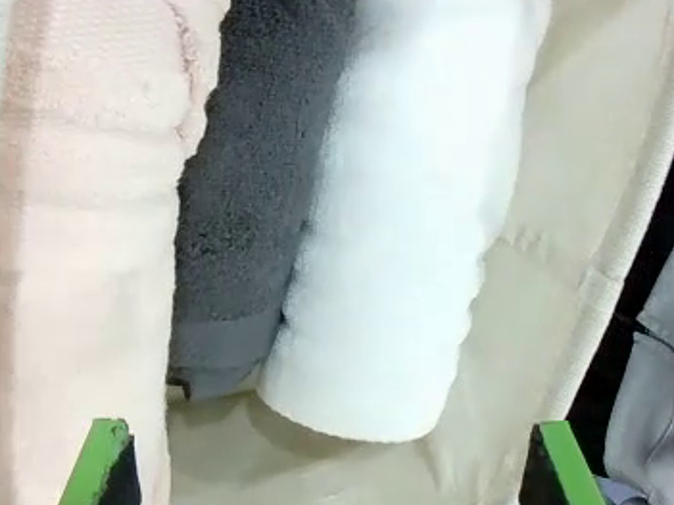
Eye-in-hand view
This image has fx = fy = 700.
In this picture, how far from the camera is the point at (500, 85) (cm)? Just the number. Answer: 23.1
What's the depth of the point at (421, 256) in this frame (cm)? Just the number. Answer: 24.5
Roughly how far is the point at (404, 287) from the point at (421, 256) in the actual scene (cm)? Just the number. Answer: 1.3
